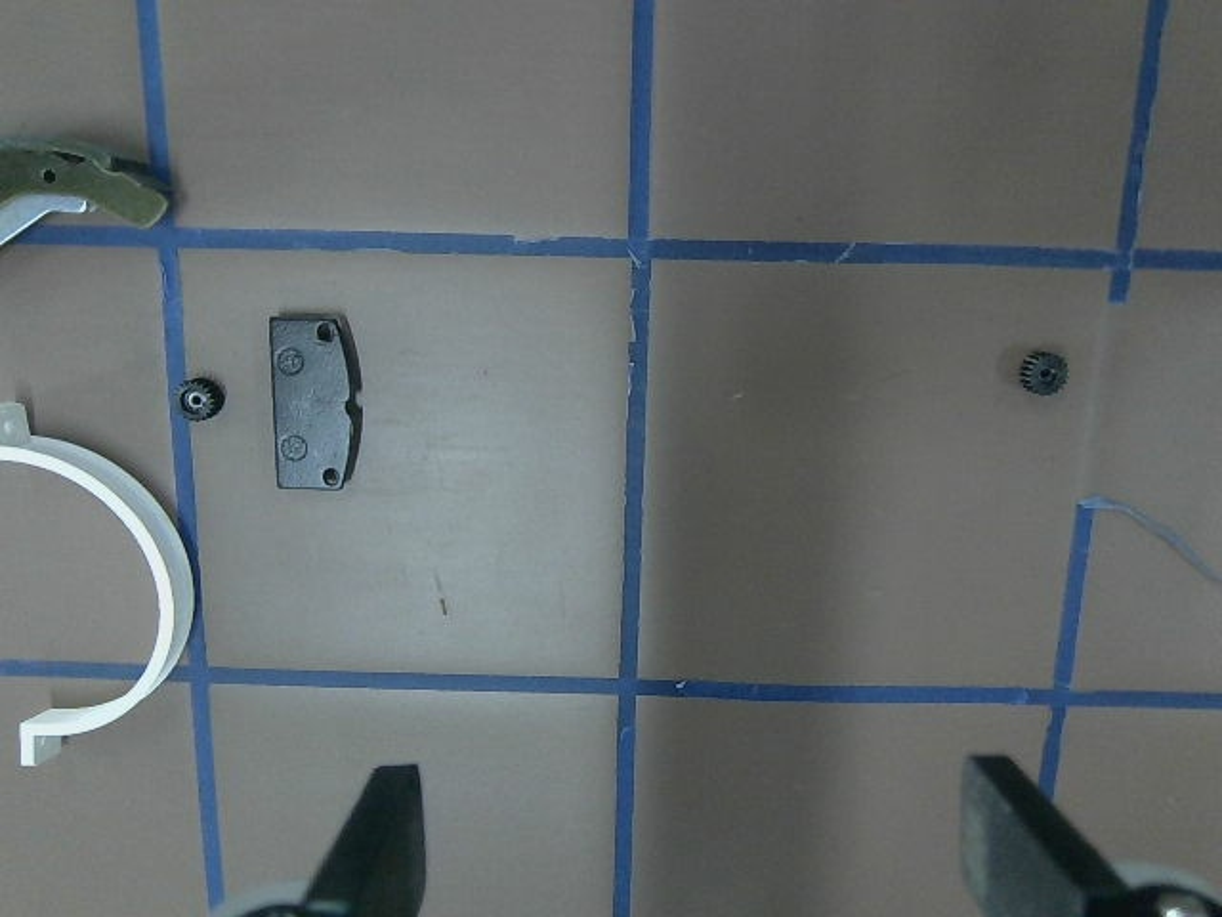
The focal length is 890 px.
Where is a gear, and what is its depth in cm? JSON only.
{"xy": [1045, 371], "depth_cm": 45.3}
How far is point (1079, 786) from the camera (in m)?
0.505
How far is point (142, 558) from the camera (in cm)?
48.5
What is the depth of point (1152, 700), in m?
0.494
